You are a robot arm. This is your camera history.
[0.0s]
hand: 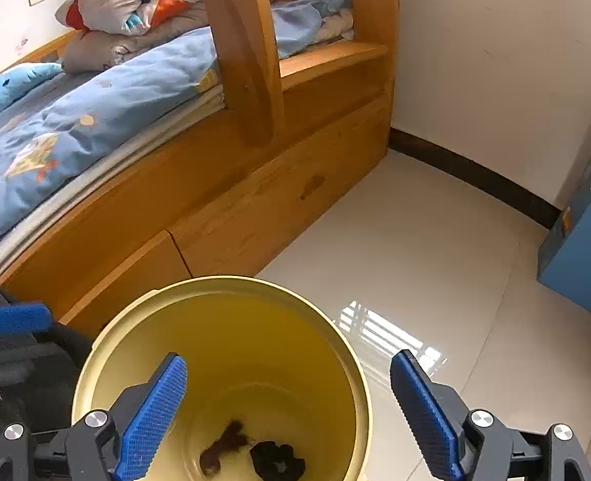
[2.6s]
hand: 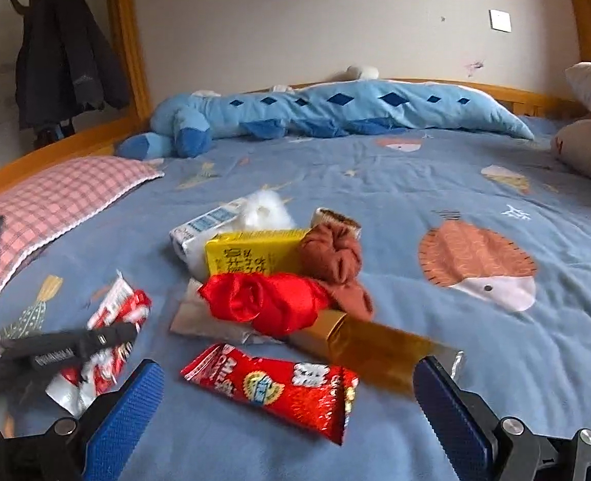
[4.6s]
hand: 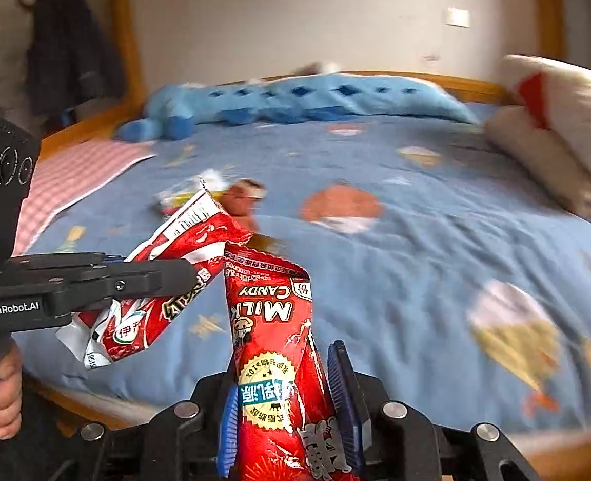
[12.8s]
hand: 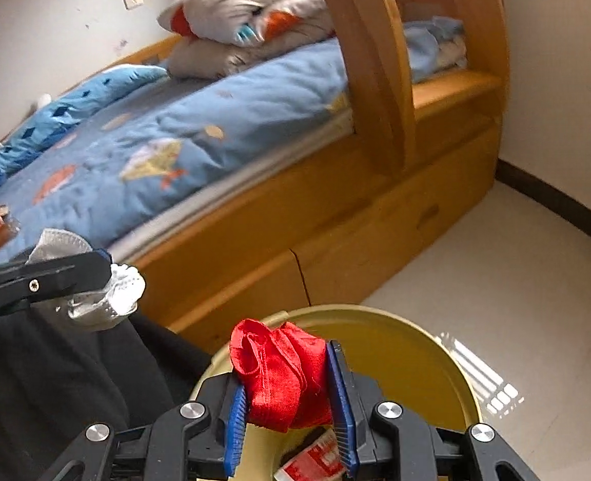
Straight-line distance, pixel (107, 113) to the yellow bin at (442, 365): 50.9in.
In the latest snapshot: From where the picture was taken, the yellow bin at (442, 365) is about 10.2in away.
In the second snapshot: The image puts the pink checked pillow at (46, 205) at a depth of 19.6in.
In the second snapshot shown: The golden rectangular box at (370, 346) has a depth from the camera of 7.3in.
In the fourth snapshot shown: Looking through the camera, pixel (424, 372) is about 11.4in away.
